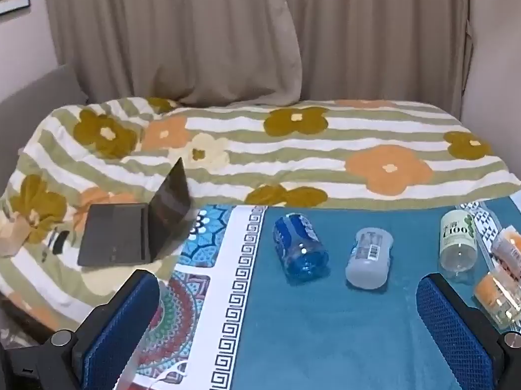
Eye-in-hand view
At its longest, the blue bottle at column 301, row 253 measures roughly 0.106 metres.
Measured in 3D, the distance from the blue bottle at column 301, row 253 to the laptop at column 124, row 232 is 0.587 metres.
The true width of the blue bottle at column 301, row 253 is 0.062 metres.
